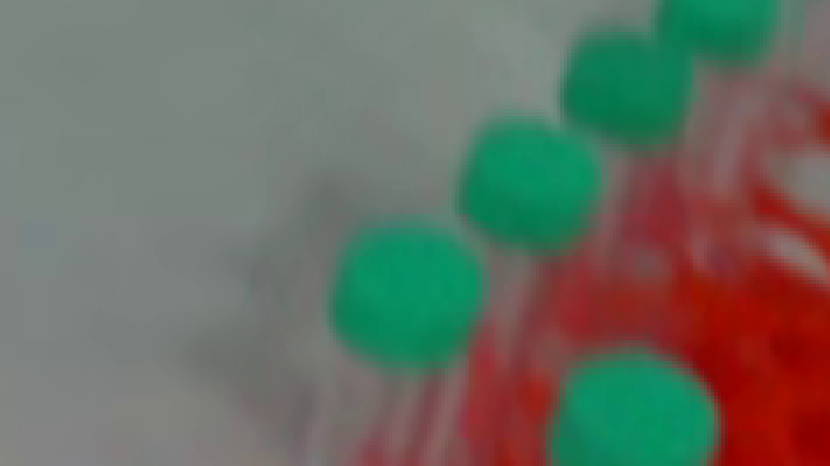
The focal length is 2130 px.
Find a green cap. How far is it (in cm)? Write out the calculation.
Location: (639, 415)
Edge pixels: (561, 410), (714, 461)
Size in the image = sqrt((714 - 561)^2 + (461 - 410)^2) = 161 px
Physical size: about 2.0 cm
Distance = focal length * physical size / size in the image = 2130 * 2.0 / 161 = 26.5 cm
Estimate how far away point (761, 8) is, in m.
0.365
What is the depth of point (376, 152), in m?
0.509
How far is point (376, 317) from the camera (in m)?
0.283
